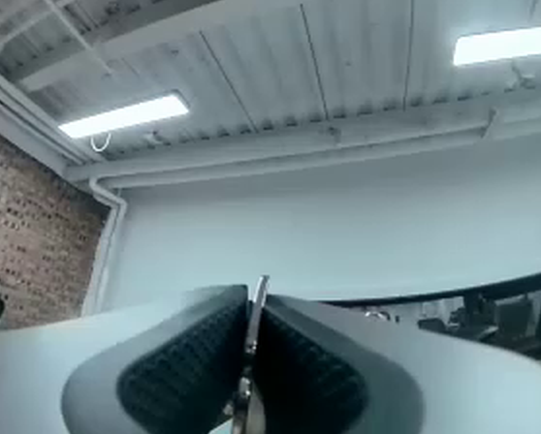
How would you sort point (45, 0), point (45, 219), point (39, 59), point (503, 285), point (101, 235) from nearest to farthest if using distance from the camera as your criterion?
point (45, 0)
point (39, 59)
point (503, 285)
point (45, 219)
point (101, 235)

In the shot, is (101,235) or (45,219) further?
(101,235)

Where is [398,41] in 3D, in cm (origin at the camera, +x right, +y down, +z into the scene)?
(87.3, -110.7, 160.2)

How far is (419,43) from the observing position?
5.271 ft

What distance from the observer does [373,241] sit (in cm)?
226.6

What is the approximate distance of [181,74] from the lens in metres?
1.874

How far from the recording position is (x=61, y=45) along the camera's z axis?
58.86 inches

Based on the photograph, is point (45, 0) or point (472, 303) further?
point (472, 303)

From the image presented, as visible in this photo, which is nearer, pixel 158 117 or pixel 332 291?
pixel 158 117

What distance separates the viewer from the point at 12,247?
2035mm

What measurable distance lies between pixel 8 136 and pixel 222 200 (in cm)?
199.2

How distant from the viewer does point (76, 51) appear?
1404 mm

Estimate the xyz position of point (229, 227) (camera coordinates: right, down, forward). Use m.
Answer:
(-0.357, 0.099, 2.614)

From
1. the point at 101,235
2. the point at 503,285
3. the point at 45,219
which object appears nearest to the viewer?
the point at 503,285

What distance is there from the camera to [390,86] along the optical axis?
201.8 centimetres

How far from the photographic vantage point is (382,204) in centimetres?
231.4

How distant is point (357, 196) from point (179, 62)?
173.9 centimetres

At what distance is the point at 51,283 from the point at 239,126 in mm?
2290

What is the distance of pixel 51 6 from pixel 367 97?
2279 mm

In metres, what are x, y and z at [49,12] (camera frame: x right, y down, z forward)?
(-1.241, -1.047, 1.089)

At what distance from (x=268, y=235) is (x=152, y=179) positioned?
115.2 centimetres

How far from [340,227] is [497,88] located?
5.978 feet

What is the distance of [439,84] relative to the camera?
1.979 metres
